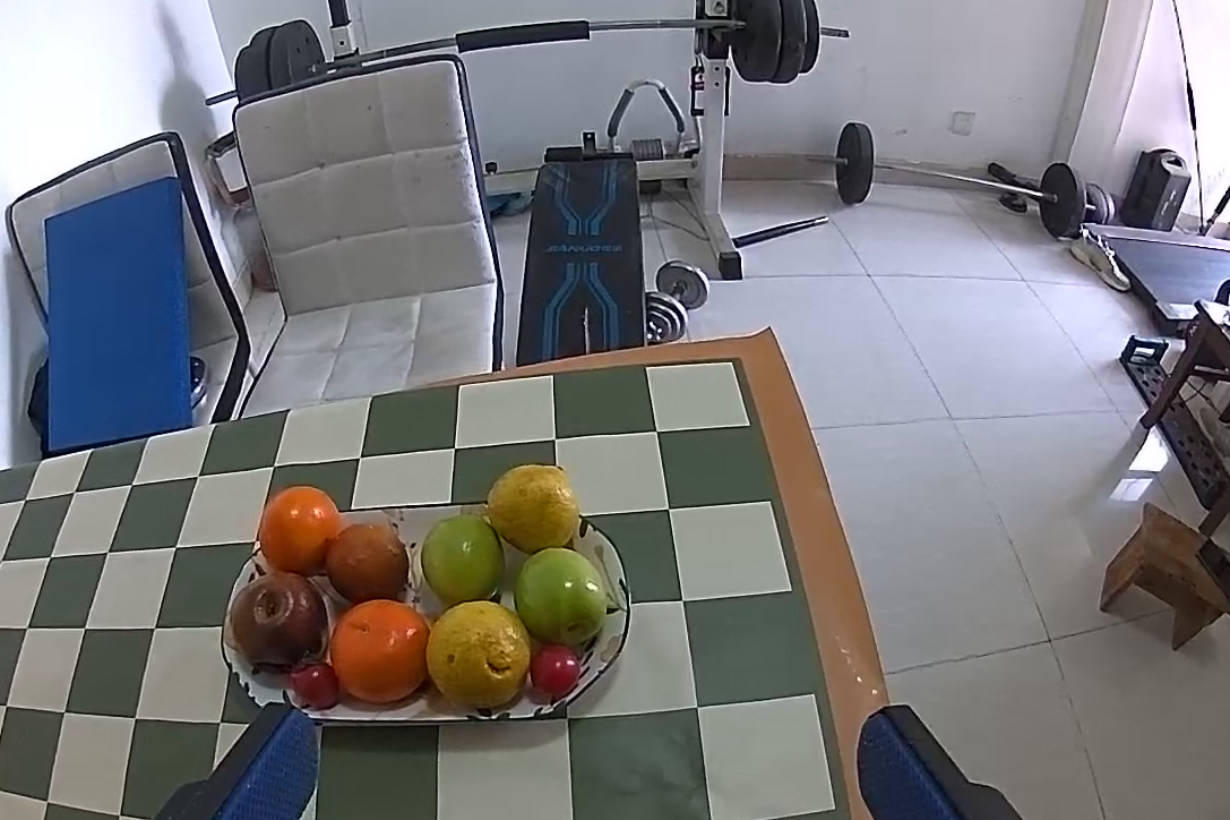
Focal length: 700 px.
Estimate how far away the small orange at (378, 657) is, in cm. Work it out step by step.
Physical size ≈ 6.0 cm
Opposite edges: (378, 600), (378, 703)
Size in the image = 703 - 600 = 103 px
Depth = focal length × physical size / size in the image = 700 × 6.0 / 103 = 40.8 cm
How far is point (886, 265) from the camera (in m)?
1.85
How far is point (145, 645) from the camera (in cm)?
44.7
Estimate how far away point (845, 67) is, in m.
1.82
